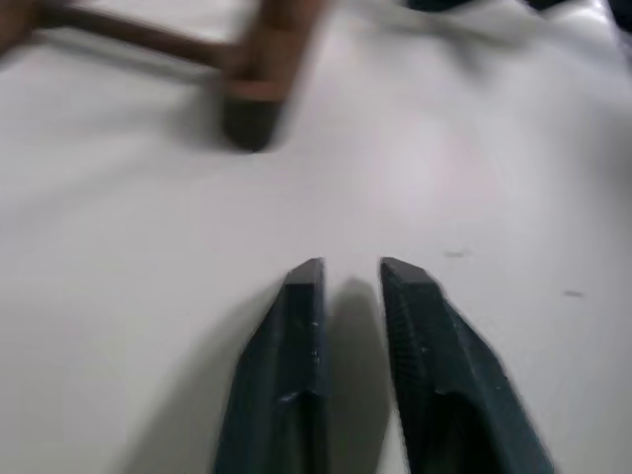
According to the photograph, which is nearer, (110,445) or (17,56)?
(110,445)

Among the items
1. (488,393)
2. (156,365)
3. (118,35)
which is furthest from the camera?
(118,35)

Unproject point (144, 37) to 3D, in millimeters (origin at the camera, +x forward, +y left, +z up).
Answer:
(114, 51, 60)

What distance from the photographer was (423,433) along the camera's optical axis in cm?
6.5

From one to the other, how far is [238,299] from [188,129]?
0.059 metres

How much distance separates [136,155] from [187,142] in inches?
0.60

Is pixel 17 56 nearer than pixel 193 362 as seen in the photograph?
No

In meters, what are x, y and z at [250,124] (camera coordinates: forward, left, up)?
(0.118, 0.020, 0.034)

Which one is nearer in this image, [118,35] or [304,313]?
[304,313]

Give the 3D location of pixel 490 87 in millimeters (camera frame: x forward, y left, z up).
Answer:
(187, -84, 73)

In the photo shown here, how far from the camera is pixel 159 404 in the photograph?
0.267 feet

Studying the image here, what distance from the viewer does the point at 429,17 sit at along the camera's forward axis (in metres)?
0.211

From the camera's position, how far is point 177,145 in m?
0.118

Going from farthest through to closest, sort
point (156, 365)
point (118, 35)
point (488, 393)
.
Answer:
1. point (118, 35)
2. point (156, 365)
3. point (488, 393)

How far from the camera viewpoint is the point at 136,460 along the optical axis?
0.076m

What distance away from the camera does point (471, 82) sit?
7.27 inches

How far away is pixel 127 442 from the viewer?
0.251 ft

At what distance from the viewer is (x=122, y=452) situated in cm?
7.6

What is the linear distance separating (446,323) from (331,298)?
0.036 meters

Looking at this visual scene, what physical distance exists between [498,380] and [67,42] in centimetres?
15.8

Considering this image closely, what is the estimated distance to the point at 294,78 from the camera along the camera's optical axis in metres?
0.124
